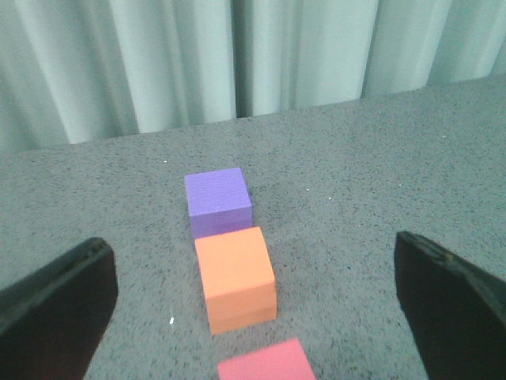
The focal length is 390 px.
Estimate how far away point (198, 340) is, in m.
0.337
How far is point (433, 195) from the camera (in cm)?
46.4
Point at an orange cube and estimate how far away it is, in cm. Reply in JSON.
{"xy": [234, 261], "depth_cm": 32.2}
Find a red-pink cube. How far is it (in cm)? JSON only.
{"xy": [281, 360], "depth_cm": 26.3}
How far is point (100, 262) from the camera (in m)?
0.090
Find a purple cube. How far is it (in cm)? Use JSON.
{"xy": [220, 209], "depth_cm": 37.0}
